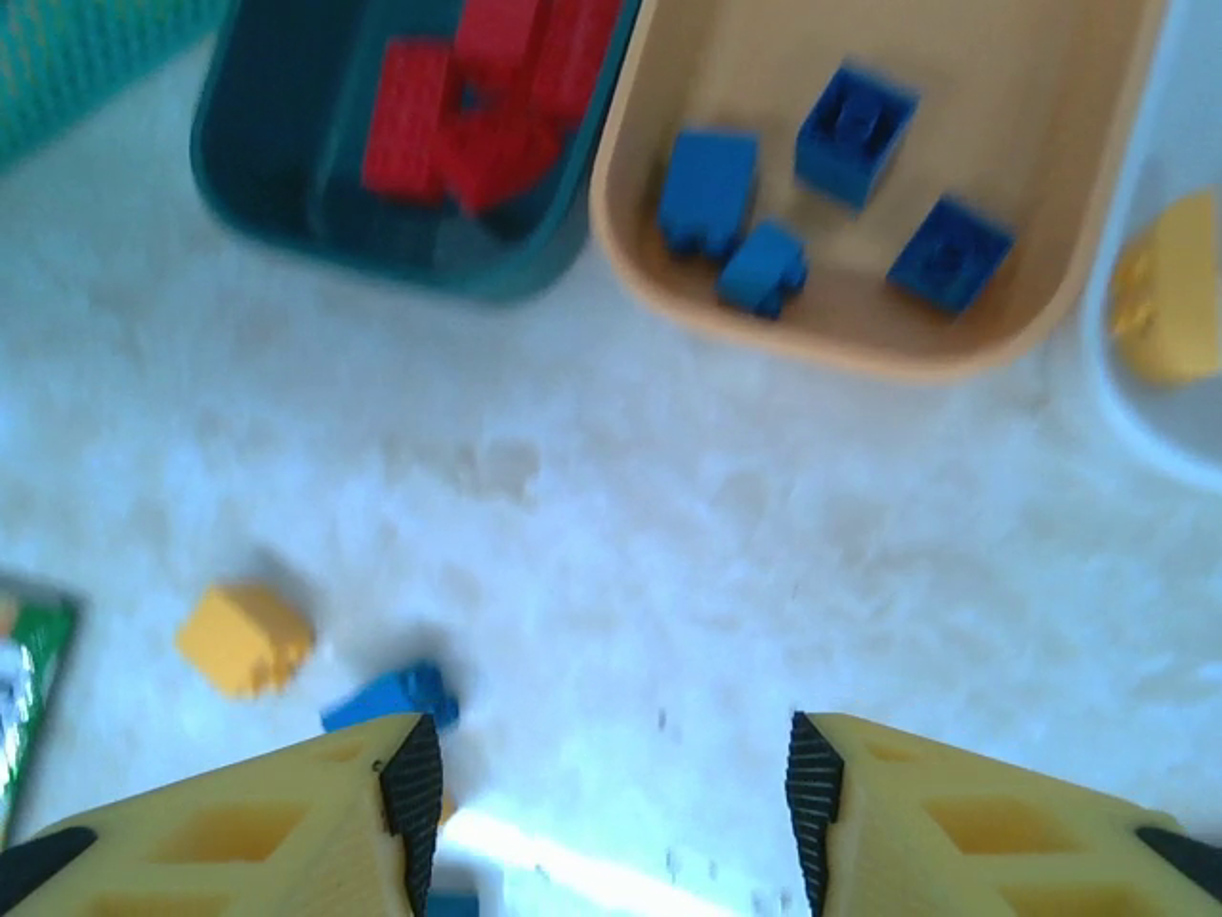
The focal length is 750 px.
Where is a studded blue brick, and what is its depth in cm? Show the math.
Position in the image: (711, 176)
Edge pixels: (695, 252), (720, 130)
Size in pixels = √((720 − 695)² + (252 − 130)²) = 125 px
True size ≈ 4.6 cm
Depth = focal length × true size ÷ size in pixels = 750 × 4.6 ÷ 125 = 27.6 cm
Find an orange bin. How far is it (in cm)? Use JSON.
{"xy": [1028, 85], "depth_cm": 29.6}
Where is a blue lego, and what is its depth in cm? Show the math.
Position in the image: (850, 134)
Edge pixels: (810, 114), (892, 155)
Size in pixels = √((892 − 810)² + (155 − 114)²) = 92 px
True size ≈ 3.3 cm
Depth = focal length × true size ÷ size in pixels = 750 × 3.3 ÷ 92 = 26.9 cm
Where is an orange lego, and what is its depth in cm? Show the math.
Position in the image: (243, 639)
Edge pixels: (201, 603), (289, 677)
Size in pixels = √((289 − 201)² + (677 − 603)²) = 115 px
True size ≈ 4.9 cm
Depth = focal length × true size ÷ size in pixels = 750 × 4.9 ÷ 115 = 32.0 cm
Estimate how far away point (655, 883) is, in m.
0.302
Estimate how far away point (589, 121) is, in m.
0.265
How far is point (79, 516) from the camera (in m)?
0.370
